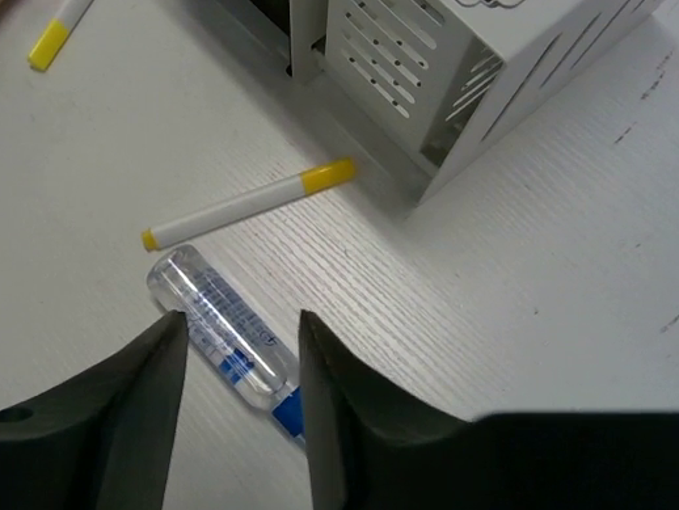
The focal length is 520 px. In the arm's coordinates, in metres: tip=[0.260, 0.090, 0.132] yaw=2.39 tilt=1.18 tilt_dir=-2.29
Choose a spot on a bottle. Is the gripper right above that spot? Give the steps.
Bottle: pixel (218, 325)
Where the gripper would land: (265, 362)
Gap right in the picture: about -0.024 m
Gap up in the picture: about 0.019 m
Picture right, in the arm's axes = (cos(yaw), sin(yaw)) = (cos(2.39), sin(2.39)) = (-0.731, 0.683)
Picture up, in the arm's axes = (-sin(yaw), cos(yaw)) = (-0.683, -0.731)
Move = gap right * picture right + gap up * picture up = -0.024 * (-0.731, 0.683) + 0.019 * (-0.683, -0.731) = (0.005, -0.030) m
Goal = tip + move = (0.260, 0.090) + (0.005, -0.030) = (0.265, 0.060) m
Length of the move = sqrt(0.005^2 + (-0.030)^2) = 0.030 m
Lined up (within 0.02 m)? 0.030 >= 0.02, so no
